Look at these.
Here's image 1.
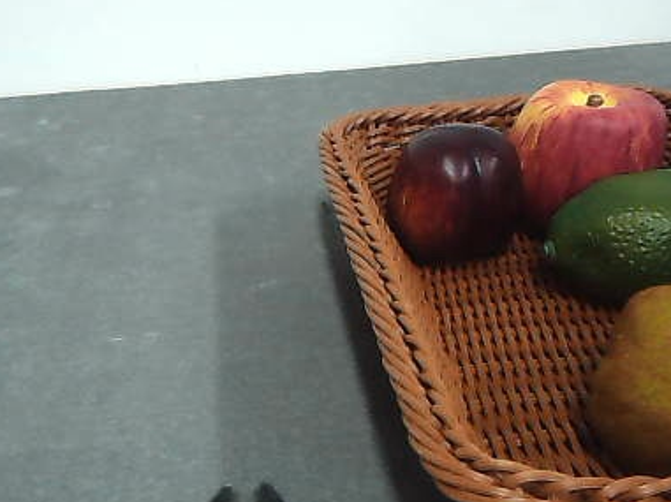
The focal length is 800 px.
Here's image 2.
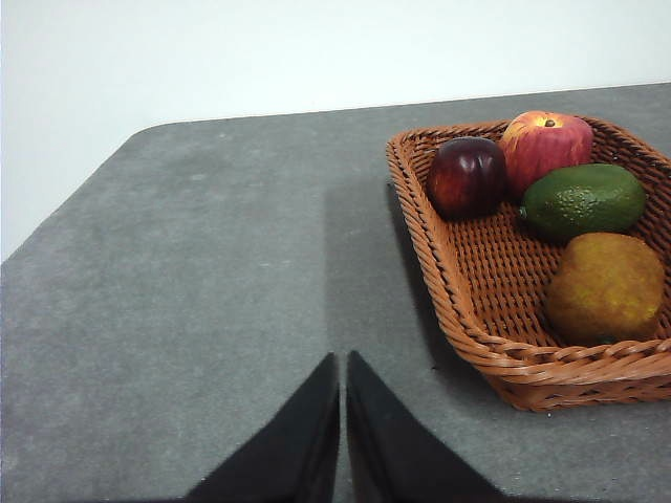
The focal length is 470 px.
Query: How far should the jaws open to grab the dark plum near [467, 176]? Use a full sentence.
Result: From the image, the width of the dark plum near [467, 176] is estimated at 0.060 m.
